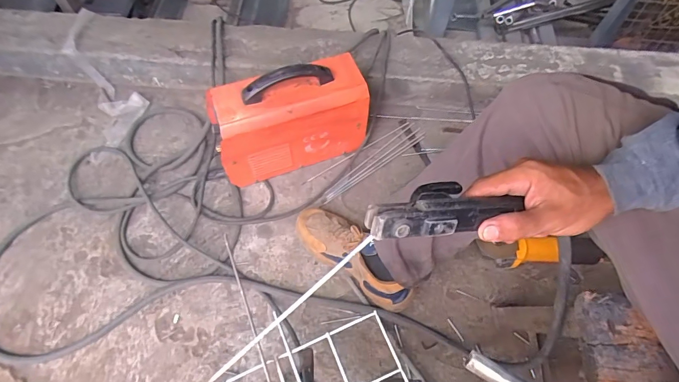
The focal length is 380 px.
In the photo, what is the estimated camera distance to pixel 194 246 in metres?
0.821

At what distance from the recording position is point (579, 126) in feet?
1.331

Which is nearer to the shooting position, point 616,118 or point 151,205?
point 616,118

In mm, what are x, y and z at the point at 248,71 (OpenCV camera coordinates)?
(-225, -295, 928)

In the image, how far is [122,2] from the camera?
137.6 centimetres

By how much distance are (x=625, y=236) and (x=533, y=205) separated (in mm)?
112

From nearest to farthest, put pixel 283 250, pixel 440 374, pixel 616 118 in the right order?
1. pixel 616 118
2. pixel 440 374
3. pixel 283 250

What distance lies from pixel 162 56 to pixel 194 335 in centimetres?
66.0

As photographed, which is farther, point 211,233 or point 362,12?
point 362,12

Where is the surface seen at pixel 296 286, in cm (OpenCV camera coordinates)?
(-9.0, 19.9, 78.7)

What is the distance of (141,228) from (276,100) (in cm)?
43.2

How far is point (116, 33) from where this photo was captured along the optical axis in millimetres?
954

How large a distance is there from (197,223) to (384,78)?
1.830 ft

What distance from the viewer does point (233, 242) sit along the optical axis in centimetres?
83.2

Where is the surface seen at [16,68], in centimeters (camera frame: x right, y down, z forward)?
(-84.0, -32.0, 97.9)

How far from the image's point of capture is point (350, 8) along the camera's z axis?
62.64 inches

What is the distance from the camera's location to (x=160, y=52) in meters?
0.934

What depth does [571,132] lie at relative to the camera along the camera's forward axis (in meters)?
0.408

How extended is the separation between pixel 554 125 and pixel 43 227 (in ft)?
3.326

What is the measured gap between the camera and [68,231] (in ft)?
2.761

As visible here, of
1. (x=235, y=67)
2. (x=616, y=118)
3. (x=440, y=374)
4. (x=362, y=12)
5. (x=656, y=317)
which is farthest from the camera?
(x=362, y=12)

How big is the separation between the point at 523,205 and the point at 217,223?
0.676m

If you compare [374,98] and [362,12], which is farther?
[362,12]
